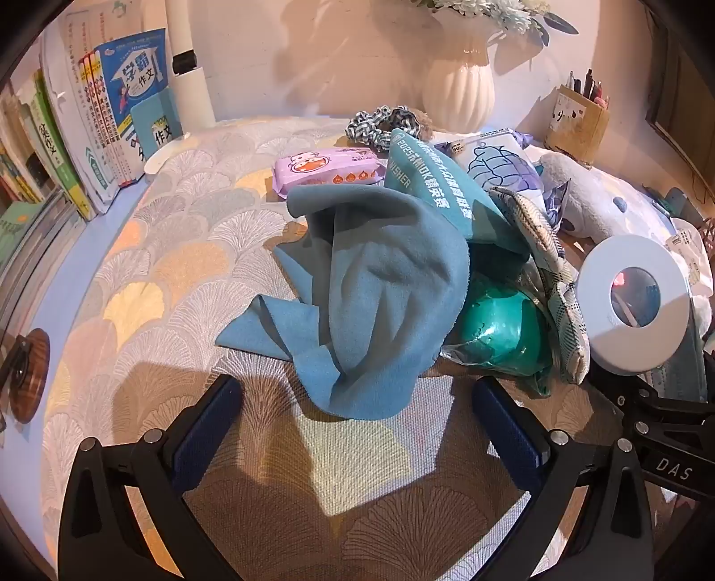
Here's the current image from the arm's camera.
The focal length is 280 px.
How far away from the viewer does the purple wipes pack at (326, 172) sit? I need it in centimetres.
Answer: about 17.4 centimetres
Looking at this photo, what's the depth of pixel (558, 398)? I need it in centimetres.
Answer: about 9.9 centimetres
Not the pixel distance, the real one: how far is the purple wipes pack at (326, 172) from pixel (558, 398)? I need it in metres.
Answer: about 0.194 metres
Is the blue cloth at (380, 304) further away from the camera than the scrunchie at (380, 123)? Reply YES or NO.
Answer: NO
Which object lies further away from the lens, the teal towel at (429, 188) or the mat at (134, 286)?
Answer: the mat
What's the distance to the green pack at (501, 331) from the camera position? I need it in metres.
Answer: about 0.087 metres
